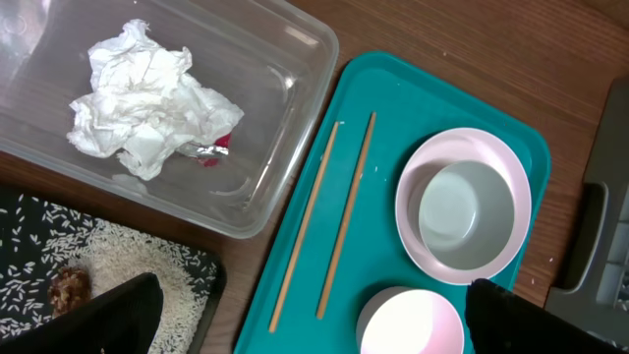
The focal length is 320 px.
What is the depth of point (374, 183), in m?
0.372
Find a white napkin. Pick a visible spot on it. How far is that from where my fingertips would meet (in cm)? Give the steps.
Where the fingertips would meet: at (312, 290), depth ≈ 9.5 cm
White napkin: at (149, 111), depth ≈ 26.8 cm
Forward = object depth - fingertip depth = 26.8 - 9.5 = 17.3 cm
Right of the fingertips ≈ -13.9 cm
Down from the fingertips ≈ -9.0 cm
Total distance = sqrt(forward^2 + right^2 + down^2) = sqrt(17.3^2 + (-13.9)^2 + (-9.0)^2) = 23.9 cm
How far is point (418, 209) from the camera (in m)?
0.355
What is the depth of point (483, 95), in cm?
40.8
